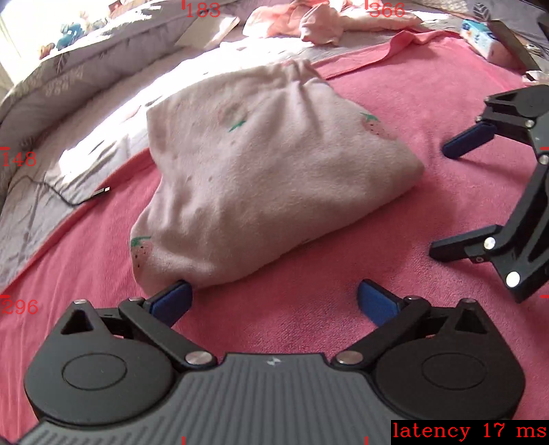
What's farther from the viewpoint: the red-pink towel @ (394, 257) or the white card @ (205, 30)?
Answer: white card
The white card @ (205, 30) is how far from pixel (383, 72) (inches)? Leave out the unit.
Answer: 20.4
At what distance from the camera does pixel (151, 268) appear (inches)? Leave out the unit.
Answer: 6.0
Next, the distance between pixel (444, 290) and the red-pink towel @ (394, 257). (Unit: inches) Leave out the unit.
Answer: 1.6
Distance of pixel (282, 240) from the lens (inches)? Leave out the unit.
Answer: 6.3
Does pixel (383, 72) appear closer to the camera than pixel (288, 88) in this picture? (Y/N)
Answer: N
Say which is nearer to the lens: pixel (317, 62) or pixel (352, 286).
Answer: pixel (352, 286)
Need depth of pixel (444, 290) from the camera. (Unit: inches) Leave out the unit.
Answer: 5.2
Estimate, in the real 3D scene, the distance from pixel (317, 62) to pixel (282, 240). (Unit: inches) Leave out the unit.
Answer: 13.2
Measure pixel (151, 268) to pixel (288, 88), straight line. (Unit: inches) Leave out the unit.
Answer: 7.8
